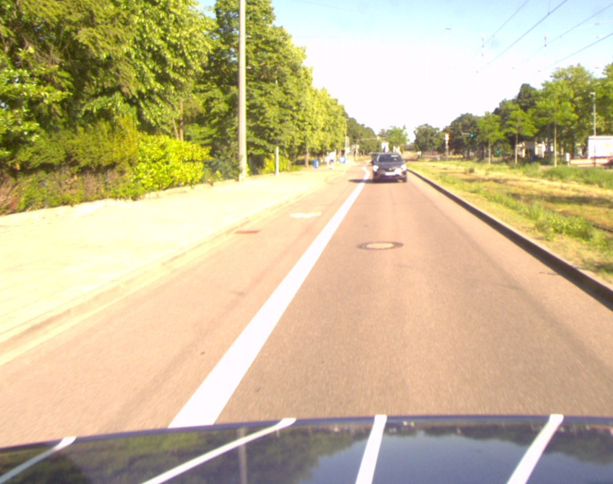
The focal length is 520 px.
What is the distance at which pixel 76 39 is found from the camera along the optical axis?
408 inches

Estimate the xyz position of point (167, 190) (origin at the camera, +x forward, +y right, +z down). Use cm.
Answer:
(1847, -456, -186)

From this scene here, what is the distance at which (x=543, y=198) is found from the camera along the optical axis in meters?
16.8

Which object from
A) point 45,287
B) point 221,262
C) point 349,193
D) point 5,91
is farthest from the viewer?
point 349,193

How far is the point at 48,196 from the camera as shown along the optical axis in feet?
41.4

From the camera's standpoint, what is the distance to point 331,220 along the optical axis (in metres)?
13.3

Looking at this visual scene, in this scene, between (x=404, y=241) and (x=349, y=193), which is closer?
(x=404, y=241)

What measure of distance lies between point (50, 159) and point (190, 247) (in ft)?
15.1

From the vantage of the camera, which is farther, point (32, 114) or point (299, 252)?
point (32, 114)

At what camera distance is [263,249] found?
31.6 feet

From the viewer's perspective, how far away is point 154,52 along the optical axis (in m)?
21.1

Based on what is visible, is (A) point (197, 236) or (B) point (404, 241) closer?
(B) point (404, 241)

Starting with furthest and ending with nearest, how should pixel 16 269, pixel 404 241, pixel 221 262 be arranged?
pixel 404 241 → pixel 221 262 → pixel 16 269

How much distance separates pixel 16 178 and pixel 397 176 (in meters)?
19.3

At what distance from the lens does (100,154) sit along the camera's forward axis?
13687 mm

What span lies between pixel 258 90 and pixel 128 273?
23284mm

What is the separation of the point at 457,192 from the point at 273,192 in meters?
7.32

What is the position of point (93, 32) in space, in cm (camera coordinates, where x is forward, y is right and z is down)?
(1022, -404, -408)

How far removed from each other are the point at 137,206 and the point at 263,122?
16.4m

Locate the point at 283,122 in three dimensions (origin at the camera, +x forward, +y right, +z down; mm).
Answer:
(29845, -1162, -6960)

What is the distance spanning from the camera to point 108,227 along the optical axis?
11985 millimetres

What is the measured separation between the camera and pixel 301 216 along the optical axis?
14212 mm

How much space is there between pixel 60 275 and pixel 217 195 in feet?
40.1
